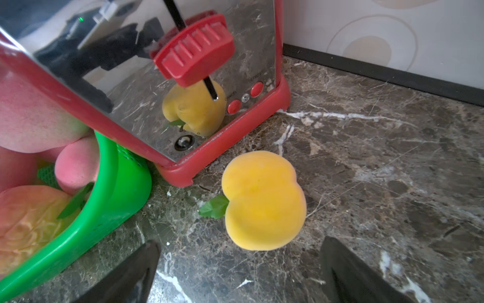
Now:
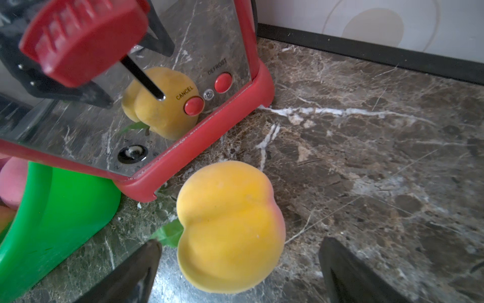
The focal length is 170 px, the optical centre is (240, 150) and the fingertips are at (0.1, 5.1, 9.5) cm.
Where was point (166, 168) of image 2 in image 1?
[204, 157]
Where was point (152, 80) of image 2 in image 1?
[212, 84]
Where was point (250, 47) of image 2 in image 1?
[278, 63]
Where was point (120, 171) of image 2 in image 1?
[172, 156]
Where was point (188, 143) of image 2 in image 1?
[223, 136]
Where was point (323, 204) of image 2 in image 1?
[332, 189]
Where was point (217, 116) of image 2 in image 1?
[248, 116]
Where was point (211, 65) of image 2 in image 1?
[252, 75]
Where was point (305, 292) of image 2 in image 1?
[318, 258]
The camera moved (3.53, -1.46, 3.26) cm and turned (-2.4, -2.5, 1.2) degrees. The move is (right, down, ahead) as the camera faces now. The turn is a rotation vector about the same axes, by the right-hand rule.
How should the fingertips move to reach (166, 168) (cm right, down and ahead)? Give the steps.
Same point in image 1: (204, 157)
Lens distortion: small
With the camera's turn undone = (204, 157) rotated by (2.4, 2.5, -1.2) degrees = (212, 151)
Shift in x = 212 - 166 = 46 px
Pixels from centre = 212 - 240 = -28 px
Depth = (focal length * move right - pixels from centre * move ahead) / shift = (170 * 3.53 - (-28) * 3.26) / 46 = (600.1 - (-91.28)) / 46 = 691.38 / 46 = 15.0 cm
Right of the camera = (x - centre x) * depth / focal length = (166 - 240) * 15.0 / 170 = -6.5 cm
Down from the camera = (y - centre y) * depth / focal length = (168 - 150) * 15.0 / 170 = 1.6 cm
From the fingertips = (right, down, depth) - fingertips = (-6.5, 1.6, 15.0) - (0.1, 5.1, 9.5) = (-6.6, -3.5, 5.5) cm
Is that point where the fingertips would close? no
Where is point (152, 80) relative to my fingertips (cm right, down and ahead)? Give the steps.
Same point in image 1: (212, 84)
Lens distortion: small
With the camera's turn undone = (212, 84) rotated by (2.4, 2.5, -1.2) degrees = (218, 77)
Shift in x = 218 - 152 = 66 px
Pixels from centre = 218 - 240 = -22 px
Depth = (focal length * move right - pixels from centre * move ahead) / shift = (170 * 3.53 - (-22) * 3.26) / 66 = (600.1 - (-71.72)) / 66 = 671.82 / 66 = 10.2 cm
Right of the camera ~ -5.3 cm
Down from the camera ~ -3.9 cm
From the fingertips = (right, down, depth) - fingertips = (-5.3, -3.9, 10.2) - (0.1, 5.1, 9.5) = (-5.4, -9.0, 0.7) cm
Is that point where the fingertips would close? no
